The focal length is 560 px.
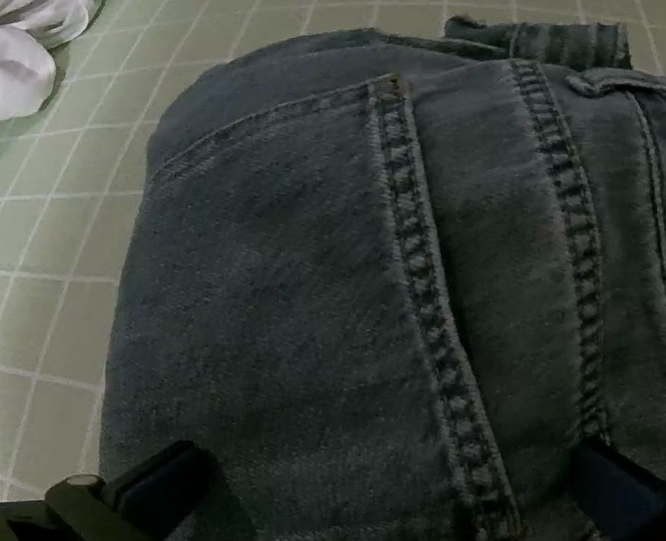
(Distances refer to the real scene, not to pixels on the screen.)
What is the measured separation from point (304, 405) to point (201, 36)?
25.9 centimetres

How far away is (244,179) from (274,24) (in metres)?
0.200

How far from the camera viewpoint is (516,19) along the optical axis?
0.265 metres

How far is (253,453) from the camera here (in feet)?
0.400

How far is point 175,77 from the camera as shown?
28.7 centimetres

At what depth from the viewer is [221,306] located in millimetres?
129

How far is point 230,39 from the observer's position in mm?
295

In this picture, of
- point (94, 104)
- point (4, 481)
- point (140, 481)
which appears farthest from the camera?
point (94, 104)

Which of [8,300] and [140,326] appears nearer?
[140,326]

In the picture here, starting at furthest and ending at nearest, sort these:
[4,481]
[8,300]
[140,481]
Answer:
[8,300] → [4,481] → [140,481]

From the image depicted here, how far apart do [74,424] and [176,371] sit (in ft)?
0.319

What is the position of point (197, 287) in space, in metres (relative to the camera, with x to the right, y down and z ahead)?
(-0.033, 0.004, 0.132)

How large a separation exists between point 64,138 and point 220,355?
0.222 meters

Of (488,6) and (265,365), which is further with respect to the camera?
(488,6)

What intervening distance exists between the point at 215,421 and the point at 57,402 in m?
0.114

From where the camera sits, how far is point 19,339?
220mm

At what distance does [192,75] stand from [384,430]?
23.7 cm

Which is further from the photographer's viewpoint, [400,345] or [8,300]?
[8,300]

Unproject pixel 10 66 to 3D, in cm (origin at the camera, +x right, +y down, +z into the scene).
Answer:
(-20.1, -12.7, 28.5)

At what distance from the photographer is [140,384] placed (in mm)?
132

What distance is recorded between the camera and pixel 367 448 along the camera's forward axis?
11.6 centimetres

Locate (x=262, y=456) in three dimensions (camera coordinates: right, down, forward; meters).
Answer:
(-0.017, 0.042, 0.121)

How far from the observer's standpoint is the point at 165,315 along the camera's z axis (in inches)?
5.26
